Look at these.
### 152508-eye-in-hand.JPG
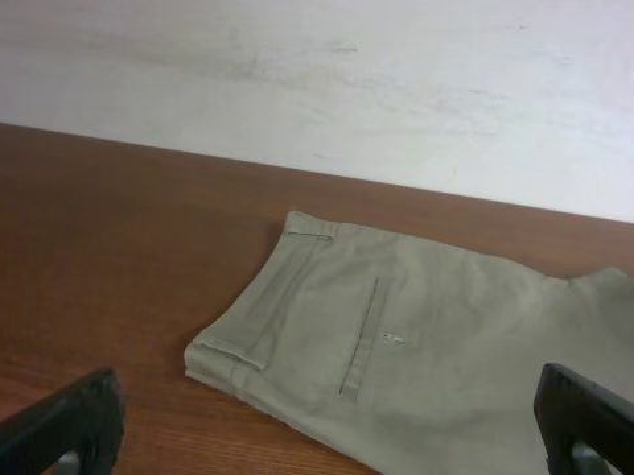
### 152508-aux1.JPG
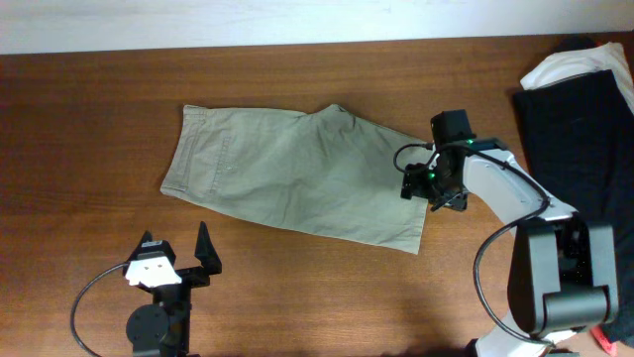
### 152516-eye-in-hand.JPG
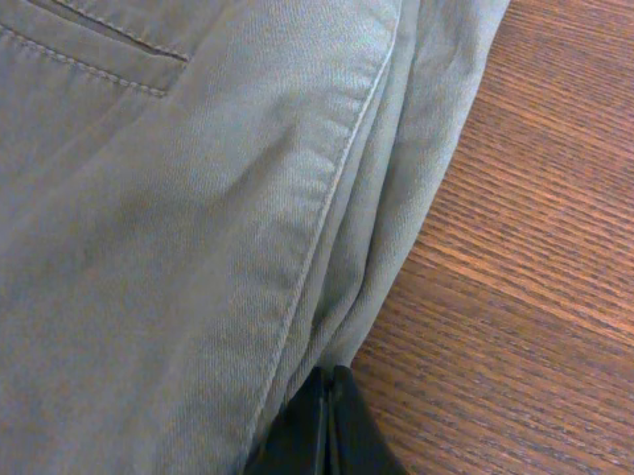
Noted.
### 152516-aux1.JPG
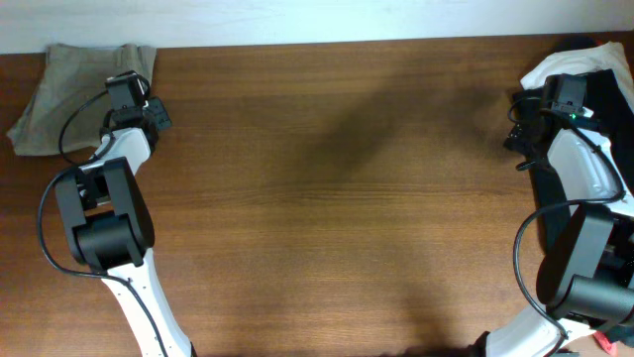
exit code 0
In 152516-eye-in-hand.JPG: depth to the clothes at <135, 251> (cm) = 13
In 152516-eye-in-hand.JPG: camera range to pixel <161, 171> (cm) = 13
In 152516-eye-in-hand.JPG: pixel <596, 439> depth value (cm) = 11
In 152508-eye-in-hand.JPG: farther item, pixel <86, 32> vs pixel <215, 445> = pixel <86, 32>
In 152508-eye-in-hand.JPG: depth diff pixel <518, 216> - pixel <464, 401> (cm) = 28
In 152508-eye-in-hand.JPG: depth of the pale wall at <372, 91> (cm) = 57
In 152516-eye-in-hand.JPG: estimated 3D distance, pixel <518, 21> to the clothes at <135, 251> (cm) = 16
